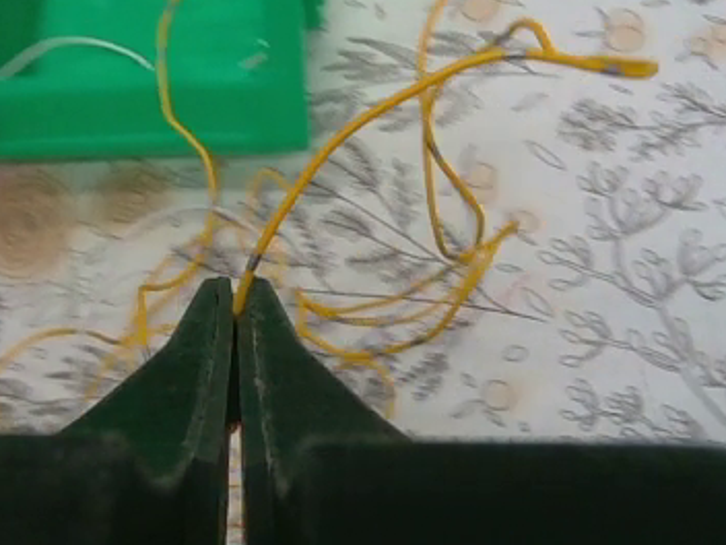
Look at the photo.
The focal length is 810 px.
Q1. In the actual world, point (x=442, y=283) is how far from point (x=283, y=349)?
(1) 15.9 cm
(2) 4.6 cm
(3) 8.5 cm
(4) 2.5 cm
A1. 1

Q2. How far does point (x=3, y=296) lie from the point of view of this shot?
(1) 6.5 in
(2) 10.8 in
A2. 2

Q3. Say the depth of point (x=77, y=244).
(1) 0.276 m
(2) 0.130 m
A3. 1

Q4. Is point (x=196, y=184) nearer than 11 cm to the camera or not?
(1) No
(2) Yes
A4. 1

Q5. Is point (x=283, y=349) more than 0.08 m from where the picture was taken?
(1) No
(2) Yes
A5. 2

